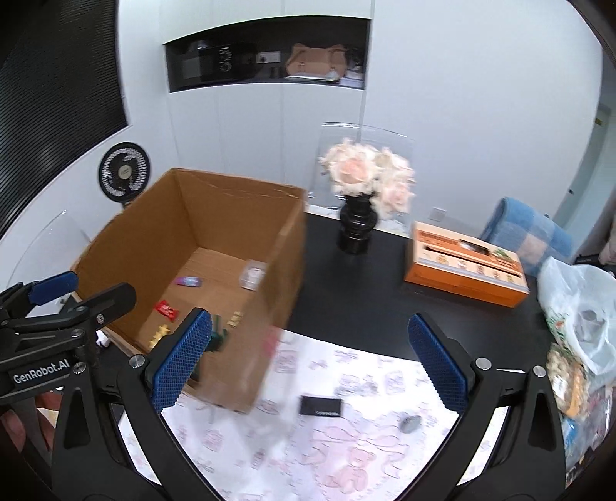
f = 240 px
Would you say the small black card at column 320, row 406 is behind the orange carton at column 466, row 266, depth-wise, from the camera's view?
no
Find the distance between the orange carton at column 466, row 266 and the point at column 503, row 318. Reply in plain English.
Around 19 cm.
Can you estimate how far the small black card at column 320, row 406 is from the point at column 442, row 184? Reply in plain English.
Looks like 126 cm.
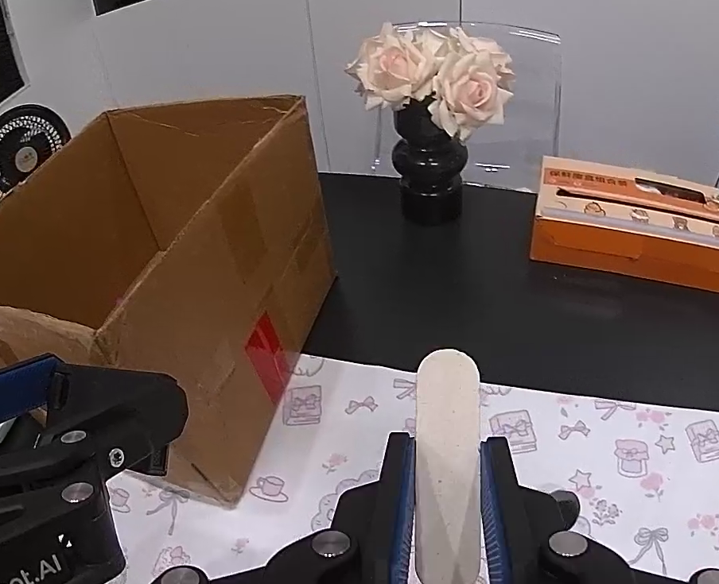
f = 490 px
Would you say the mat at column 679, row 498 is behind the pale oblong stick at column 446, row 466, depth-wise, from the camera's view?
yes
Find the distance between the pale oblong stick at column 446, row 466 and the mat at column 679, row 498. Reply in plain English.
Around 34 cm.
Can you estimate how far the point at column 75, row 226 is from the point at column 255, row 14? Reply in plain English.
Looks like 108 cm.
